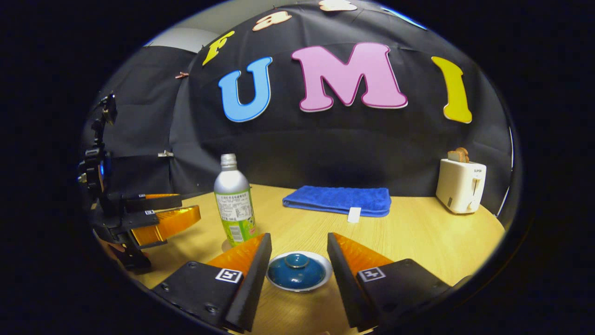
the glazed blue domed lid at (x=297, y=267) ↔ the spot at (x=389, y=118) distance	51.2 cm
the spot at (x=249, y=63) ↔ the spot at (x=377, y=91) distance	60.1 cm
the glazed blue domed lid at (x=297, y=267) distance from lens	11.1 cm
